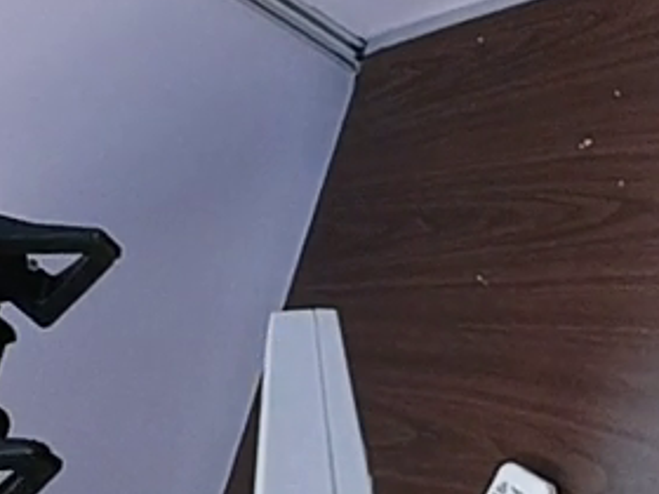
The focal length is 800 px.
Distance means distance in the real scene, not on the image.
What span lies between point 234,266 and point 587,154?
434mm

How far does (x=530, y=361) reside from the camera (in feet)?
1.89

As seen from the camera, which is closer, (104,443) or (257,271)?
(104,443)

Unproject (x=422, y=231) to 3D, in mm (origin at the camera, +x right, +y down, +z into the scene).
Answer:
(85, -14, 732)

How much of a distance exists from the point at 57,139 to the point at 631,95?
1.803 ft

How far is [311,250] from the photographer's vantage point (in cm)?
86.6

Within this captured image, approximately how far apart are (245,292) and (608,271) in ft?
1.51

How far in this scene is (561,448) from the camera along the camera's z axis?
521mm

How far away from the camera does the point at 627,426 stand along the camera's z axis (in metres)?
0.49

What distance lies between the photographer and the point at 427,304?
690 millimetres

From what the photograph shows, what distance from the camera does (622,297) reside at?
20.96 inches

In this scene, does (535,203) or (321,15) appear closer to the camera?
(535,203)

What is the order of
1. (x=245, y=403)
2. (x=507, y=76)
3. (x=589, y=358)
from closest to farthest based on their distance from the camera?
1. (x=589, y=358)
2. (x=507, y=76)
3. (x=245, y=403)

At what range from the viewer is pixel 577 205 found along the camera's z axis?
0.60 metres

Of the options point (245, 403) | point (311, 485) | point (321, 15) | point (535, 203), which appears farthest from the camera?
point (321, 15)

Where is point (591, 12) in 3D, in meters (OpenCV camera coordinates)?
(0.235, -0.209, 0.668)

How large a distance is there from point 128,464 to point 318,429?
0.76 m

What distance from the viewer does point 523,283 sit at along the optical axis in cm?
61.2

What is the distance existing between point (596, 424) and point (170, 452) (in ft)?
1.63

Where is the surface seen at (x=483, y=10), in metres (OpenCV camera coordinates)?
(0.161, -0.246, 0.798)

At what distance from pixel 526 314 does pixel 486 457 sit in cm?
11.3

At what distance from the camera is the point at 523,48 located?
2.374ft
